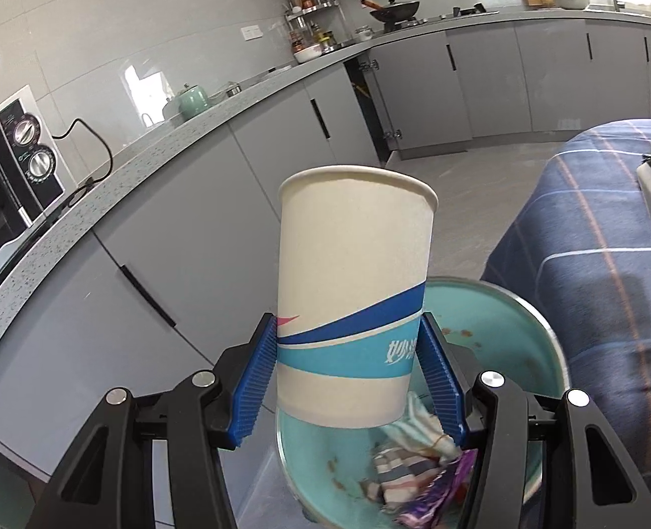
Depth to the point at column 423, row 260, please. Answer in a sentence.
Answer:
In camera coordinates, the point at column 423, row 260 has a depth of 10.7 cm.
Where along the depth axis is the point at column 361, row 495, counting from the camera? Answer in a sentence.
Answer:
The distance from the camera to the point at column 361, row 495 is 23.5 cm.
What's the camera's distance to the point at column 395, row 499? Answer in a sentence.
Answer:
As far as I can tell, the point at column 395, row 499 is 21.5 cm from the camera.
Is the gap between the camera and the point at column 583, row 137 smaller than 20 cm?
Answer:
No.
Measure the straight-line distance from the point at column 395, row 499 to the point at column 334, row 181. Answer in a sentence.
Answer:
Taking depth into account, the point at column 395, row 499 and the point at column 334, row 181 are 27.3 cm apart.
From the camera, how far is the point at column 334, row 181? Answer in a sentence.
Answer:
The point at column 334, row 181 is at a depth of 9.8 cm.
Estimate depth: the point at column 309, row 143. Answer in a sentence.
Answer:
The depth at the point at column 309, row 143 is 91.3 cm.
